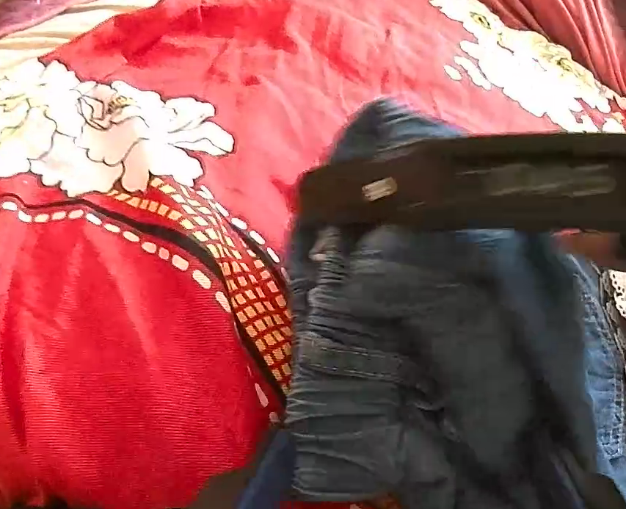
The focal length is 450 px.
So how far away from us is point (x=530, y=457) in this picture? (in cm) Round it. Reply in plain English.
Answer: Close to 9 cm.
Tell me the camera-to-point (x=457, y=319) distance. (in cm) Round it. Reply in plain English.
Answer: The camera is 10 cm from point (x=457, y=319).
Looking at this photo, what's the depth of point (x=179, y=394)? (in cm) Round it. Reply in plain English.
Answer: Looks like 11 cm.
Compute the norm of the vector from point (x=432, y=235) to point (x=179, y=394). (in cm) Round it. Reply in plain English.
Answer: My estimate is 8 cm.
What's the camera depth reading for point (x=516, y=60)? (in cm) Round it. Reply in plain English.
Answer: 47 cm or so.
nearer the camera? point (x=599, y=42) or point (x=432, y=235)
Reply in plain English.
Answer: Should be point (x=432, y=235).
